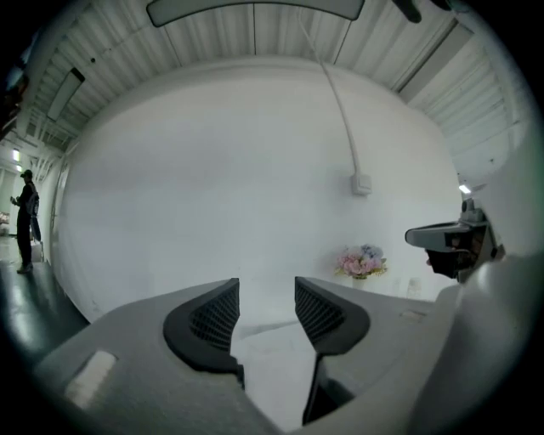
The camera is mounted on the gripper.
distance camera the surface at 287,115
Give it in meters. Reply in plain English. The surface at 287,115 is at a depth of 0.567 meters.
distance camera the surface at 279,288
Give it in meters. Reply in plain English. The surface at 279,288 is at a depth of 0.464 meters.
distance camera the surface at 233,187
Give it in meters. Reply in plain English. The surface at 233,187 is at a depth of 0.508 meters.
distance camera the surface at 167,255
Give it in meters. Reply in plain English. The surface at 167,255 is at a depth of 0.460 meters.
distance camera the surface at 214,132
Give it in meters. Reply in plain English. The surface at 214,132 is at a depth of 0.540 meters.
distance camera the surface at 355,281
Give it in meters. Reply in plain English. The surface at 355,281 is at a depth of 0.402 meters.
